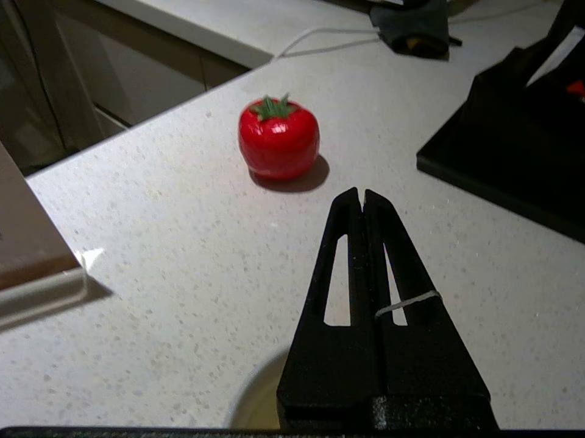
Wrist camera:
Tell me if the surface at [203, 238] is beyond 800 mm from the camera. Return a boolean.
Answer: false
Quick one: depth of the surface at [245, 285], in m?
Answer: The camera is 0.308 m from the surface at [245, 285].
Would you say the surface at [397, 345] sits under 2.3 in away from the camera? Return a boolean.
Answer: false
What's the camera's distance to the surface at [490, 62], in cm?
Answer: Looks like 56.7 cm.
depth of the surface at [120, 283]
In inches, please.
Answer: Looks like 12.3 in.
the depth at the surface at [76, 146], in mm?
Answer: About 1595 mm from the camera.
